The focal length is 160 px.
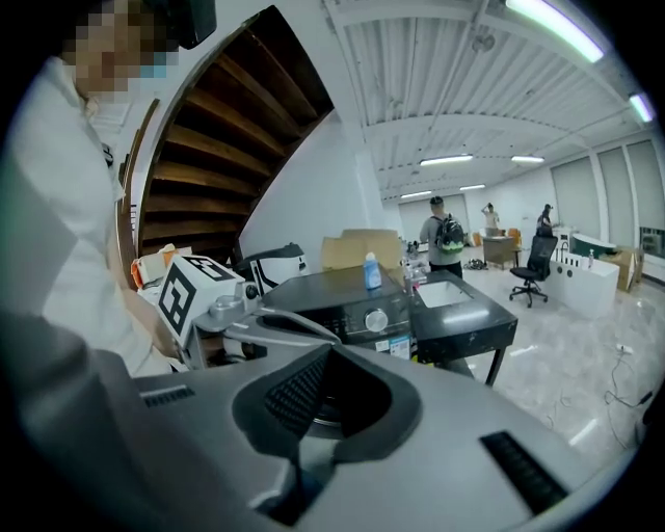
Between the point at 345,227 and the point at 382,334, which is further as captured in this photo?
the point at 345,227

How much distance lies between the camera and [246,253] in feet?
5.911

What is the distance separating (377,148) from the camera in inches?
93.69

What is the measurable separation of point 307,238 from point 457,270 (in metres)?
1.926

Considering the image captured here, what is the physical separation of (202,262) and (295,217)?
1.589 metres

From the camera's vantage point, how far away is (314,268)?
1.681 m

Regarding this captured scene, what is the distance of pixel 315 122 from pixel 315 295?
1.833 metres

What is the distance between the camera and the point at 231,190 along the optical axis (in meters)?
1.282

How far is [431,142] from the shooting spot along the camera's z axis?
2.209 meters

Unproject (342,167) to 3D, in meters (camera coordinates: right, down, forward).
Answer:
(0.080, -1.005, 1.449)

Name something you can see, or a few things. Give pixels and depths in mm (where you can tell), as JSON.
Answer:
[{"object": "backpack", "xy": [447, 234], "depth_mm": 1622}, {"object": "black table", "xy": [462, 312], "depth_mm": 646}, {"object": "office chair", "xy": [535, 260]}]

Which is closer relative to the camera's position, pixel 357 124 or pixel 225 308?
pixel 225 308

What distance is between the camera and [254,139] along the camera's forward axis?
103.7cm

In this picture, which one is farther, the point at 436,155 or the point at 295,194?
the point at 436,155

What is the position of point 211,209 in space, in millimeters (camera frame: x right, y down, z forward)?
(-1198, -552, 1247)

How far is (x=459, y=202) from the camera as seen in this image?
172.19 inches

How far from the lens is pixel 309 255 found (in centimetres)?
166.5

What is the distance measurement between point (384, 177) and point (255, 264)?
152.35 inches
